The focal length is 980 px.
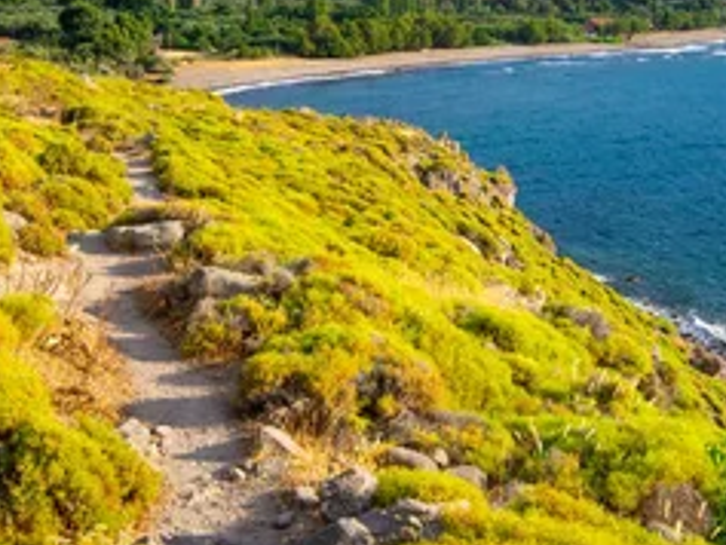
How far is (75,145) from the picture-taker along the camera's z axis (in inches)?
976

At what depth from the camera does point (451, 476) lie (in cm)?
1114

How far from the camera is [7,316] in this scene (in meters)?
13.5

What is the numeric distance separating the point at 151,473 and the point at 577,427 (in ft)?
18.4

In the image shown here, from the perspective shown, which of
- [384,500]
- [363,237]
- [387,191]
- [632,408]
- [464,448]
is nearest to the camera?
[384,500]

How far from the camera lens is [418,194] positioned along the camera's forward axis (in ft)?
121

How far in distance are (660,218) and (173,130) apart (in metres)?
34.5

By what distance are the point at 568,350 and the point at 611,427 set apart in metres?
6.17

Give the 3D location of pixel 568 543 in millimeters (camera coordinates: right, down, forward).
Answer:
(1807, 2355, 8710)

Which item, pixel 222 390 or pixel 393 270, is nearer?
pixel 222 390

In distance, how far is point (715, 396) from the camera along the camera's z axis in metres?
26.8

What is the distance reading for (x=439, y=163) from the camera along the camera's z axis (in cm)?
4487

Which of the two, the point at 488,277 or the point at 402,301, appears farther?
the point at 488,277

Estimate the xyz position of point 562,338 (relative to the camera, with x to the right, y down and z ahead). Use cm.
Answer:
(416, 135, 2040)

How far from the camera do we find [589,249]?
2110 inches

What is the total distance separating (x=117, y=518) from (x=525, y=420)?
597 centimetres

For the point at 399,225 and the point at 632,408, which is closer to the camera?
the point at 632,408

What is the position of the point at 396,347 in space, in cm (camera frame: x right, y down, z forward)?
(54, 114, 1525)

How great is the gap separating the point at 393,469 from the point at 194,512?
7.20 ft

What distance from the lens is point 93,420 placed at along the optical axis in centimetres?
1195

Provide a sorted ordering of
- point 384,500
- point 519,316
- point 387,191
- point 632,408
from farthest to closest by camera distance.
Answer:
point 387,191
point 519,316
point 632,408
point 384,500

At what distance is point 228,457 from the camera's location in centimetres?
1229

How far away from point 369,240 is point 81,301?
422 inches
